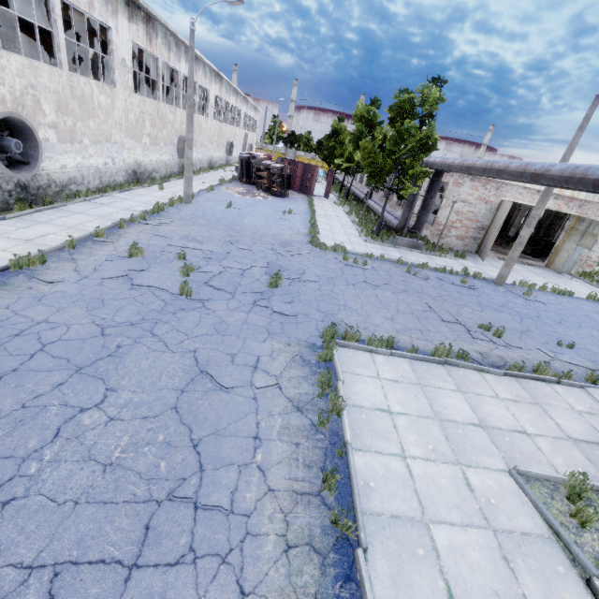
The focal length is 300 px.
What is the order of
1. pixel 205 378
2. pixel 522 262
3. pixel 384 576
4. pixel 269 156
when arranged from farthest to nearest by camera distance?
pixel 269 156
pixel 522 262
pixel 205 378
pixel 384 576

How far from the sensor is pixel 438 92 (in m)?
15.9

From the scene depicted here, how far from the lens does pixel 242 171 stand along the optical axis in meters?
32.3

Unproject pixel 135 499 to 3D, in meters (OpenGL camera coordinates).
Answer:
(-2.11, -2.57, -3.85)

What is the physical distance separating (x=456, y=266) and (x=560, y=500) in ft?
48.1

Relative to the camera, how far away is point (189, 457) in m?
4.47

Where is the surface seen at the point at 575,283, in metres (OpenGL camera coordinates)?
(18.33, 1.09, -19.92)

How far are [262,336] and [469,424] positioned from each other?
495 cm

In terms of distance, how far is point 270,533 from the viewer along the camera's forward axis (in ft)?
12.5

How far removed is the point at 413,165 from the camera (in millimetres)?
18953

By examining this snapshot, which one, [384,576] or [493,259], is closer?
[384,576]

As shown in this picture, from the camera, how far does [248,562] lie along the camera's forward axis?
11.5 ft

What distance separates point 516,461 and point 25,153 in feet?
60.6

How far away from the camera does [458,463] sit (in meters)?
5.29

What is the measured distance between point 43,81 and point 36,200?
15.7 ft

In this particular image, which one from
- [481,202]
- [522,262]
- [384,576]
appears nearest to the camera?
[384,576]

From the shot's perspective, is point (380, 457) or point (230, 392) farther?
point (230, 392)

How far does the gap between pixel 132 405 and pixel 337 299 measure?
697 centimetres

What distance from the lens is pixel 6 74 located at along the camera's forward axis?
10.8 metres

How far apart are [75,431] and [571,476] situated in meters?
8.18

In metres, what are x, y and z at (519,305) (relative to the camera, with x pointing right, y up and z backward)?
(10.03, -0.28, -13.62)

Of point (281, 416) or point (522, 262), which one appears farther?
point (522, 262)

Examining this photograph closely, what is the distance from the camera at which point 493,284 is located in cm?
1595
